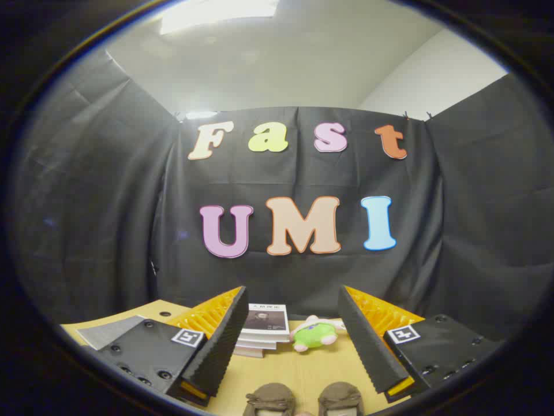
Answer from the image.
depth of the surface at [322, 262]
Roughly is fine.
85 cm

Where along the depth axis is the surface at [409, 193], counting from the camera? Roughly is fine.
88 cm

Figure out whether the surface at [433, 253] or the surface at [350, 347] is nearer the camera.
the surface at [350, 347]

Next: the surface at [380, 172] or the surface at [223, 149], which is closer to the camera?
the surface at [380, 172]

Is the surface at [235, 186] less than 150 cm away from where the picture was taken? Return a boolean.
true

